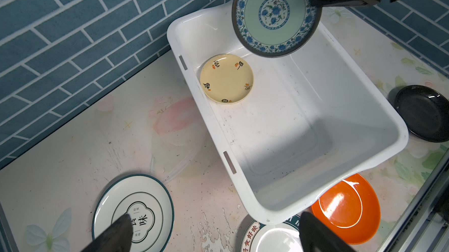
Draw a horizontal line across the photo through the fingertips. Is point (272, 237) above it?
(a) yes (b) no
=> (b) no
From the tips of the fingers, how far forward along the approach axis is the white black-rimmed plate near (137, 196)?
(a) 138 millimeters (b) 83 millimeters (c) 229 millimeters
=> (c) 229 millimeters
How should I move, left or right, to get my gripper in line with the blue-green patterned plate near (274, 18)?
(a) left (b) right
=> (b) right
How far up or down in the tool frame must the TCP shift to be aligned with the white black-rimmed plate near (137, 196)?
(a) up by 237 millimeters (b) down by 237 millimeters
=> (b) down by 237 millimeters
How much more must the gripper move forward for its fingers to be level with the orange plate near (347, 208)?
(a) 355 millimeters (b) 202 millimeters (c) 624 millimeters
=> (b) 202 millimeters
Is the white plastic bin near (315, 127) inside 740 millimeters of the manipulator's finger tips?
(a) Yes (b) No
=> (a) Yes
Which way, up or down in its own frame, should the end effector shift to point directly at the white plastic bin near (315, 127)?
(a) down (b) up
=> (a) down
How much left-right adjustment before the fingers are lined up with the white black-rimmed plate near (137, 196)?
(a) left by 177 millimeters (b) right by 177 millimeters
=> (a) left by 177 millimeters
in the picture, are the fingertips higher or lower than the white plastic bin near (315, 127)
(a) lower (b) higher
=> (a) lower
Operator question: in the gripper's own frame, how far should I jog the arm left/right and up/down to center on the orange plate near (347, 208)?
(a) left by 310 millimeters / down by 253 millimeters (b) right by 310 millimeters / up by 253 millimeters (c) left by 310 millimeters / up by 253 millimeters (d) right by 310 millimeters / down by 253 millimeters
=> (d) right by 310 millimeters / down by 253 millimeters
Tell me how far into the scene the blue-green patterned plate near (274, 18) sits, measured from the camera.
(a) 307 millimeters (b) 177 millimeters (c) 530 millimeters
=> (a) 307 millimeters
